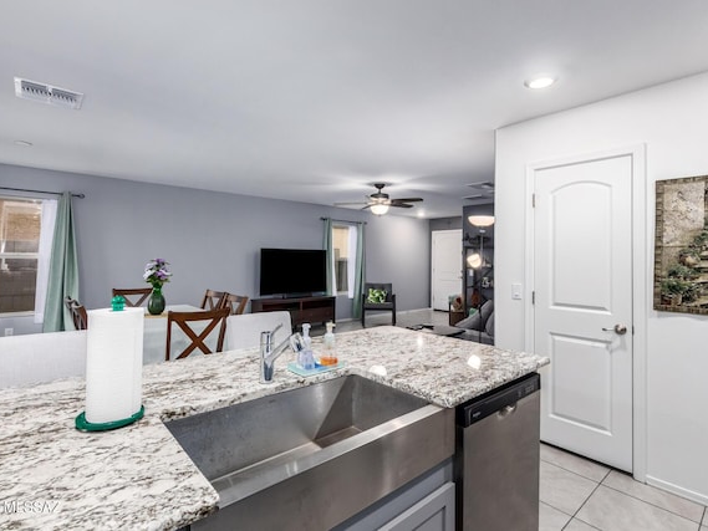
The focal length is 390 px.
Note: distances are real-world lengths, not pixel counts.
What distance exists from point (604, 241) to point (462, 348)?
139 cm

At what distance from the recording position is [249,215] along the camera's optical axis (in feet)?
21.4

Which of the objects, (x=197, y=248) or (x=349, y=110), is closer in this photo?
(x=349, y=110)

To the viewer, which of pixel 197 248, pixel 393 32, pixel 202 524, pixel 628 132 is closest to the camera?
pixel 202 524

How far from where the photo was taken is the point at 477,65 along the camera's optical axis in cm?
218

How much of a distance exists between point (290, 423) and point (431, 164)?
3.58m

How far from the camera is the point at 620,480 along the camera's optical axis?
93.3 inches

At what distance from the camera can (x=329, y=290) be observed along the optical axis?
7.40 meters

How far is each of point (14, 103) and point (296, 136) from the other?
2.00 m

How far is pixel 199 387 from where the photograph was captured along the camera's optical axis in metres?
1.28

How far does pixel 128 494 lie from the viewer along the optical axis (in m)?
0.71

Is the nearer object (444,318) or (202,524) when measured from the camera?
(202,524)

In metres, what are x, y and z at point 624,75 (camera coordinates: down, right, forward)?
(-1.09, 1.54, 2.23)

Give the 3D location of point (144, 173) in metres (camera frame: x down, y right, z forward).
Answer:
(-1.16, -2.63, 4.90)

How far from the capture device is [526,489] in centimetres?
156

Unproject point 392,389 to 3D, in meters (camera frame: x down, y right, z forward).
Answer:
(0.46, 0.14, 1.44)

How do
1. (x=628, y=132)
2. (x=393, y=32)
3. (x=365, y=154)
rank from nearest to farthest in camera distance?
(x=393, y=32), (x=628, y=132), (x=365, y=154)

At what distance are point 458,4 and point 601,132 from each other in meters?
1.49

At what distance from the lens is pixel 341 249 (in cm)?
804

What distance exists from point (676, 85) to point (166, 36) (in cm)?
282

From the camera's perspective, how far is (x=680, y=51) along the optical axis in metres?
1.98

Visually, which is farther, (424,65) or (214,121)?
(214,121)

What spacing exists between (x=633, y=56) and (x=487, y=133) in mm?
1282
